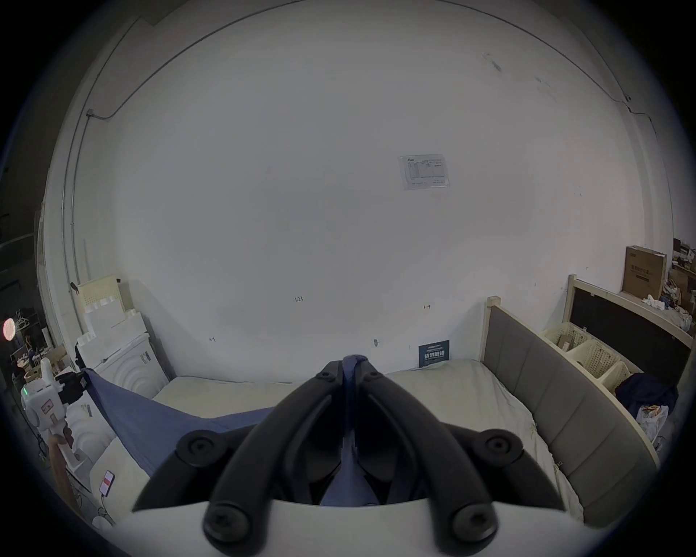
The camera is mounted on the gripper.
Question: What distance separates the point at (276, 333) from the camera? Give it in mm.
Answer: 1020

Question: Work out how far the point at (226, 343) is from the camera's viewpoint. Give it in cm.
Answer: 105.9

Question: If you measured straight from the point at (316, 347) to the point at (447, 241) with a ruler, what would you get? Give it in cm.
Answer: 83.2

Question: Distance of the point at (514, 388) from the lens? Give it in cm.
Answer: 57.3

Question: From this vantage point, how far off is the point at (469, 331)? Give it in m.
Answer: 0.970

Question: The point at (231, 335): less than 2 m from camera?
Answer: Yes

